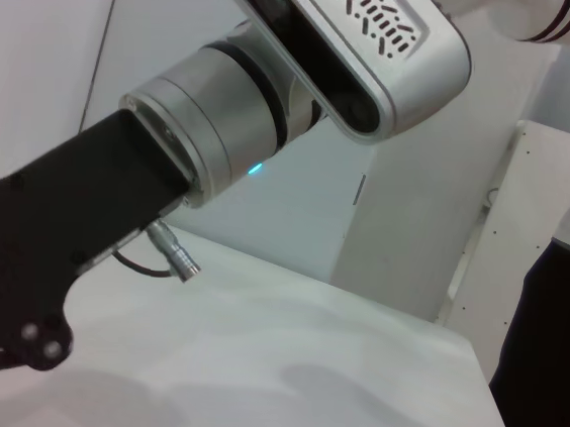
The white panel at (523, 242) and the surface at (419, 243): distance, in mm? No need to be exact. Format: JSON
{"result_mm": 297}
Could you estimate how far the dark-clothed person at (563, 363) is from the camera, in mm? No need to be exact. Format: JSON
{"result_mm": 1037}
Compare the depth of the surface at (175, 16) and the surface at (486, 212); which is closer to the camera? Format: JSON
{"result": "surface at (175, 16)"}
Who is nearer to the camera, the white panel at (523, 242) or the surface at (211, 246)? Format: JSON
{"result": "surface at (211, 246)"}
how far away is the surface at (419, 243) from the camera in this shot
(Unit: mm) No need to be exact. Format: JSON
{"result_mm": 1754}
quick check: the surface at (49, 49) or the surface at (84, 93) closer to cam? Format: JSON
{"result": "surface at (49, 49)"}
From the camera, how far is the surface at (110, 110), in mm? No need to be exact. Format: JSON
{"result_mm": 848}
